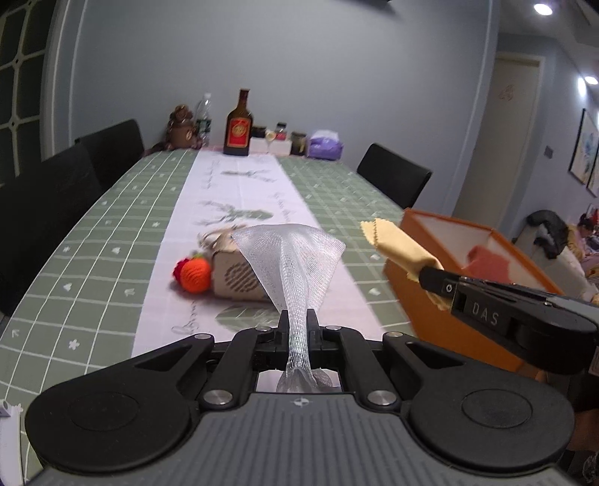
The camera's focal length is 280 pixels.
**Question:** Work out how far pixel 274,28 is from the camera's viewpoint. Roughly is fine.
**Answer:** The camera is 88 cm from pixel 274,28.

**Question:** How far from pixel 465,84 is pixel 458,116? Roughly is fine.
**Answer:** They're about 20 cm apart.

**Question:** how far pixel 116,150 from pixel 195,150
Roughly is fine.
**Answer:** Estimated: 36 cm.

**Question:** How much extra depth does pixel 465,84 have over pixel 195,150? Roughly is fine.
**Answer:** Something like 20 cm.

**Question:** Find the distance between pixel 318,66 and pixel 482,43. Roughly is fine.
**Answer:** I get 108 cm.

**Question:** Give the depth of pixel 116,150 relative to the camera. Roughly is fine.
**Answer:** Looks like 66 cm.

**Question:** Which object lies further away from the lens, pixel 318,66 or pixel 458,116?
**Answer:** Pixel 458,116, it's more distant.

